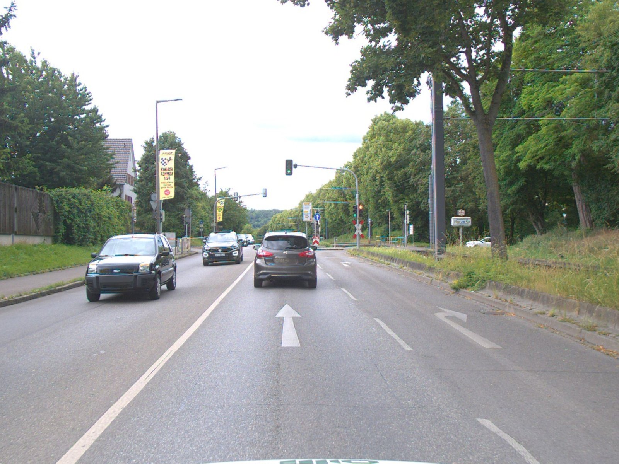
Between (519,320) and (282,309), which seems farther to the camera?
(282,309)

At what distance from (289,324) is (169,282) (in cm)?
778

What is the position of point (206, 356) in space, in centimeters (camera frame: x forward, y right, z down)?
(763, -126, 145)

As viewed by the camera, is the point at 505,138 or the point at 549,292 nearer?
the point at 549,292

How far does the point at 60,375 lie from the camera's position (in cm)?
675

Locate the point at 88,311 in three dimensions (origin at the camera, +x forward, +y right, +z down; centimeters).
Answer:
(1279, -456, 156)

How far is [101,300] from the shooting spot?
594 inches

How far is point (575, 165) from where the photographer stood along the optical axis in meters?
35.4

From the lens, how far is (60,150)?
3703 cm

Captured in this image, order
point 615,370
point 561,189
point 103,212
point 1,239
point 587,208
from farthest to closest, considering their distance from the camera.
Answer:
1. point 561,189
2. point 587,208
3. point 103,212
4. point 1,239
5. point 615,370

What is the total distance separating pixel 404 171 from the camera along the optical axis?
2738 inches

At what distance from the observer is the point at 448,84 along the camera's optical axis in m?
19.6

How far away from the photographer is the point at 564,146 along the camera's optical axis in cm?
3910

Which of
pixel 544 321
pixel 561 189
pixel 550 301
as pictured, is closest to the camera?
pixel 544 321

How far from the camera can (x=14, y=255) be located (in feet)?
79.0

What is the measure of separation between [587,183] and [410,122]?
3611cm

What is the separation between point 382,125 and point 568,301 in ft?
212

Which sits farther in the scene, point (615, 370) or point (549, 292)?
point (549, 292)

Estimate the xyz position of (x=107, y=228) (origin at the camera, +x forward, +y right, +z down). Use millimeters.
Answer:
(38054, -12366, -182)

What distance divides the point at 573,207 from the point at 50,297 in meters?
42.2

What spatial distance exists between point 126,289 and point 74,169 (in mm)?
27083

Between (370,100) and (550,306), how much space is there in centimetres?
913

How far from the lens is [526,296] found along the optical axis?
13.2 meters
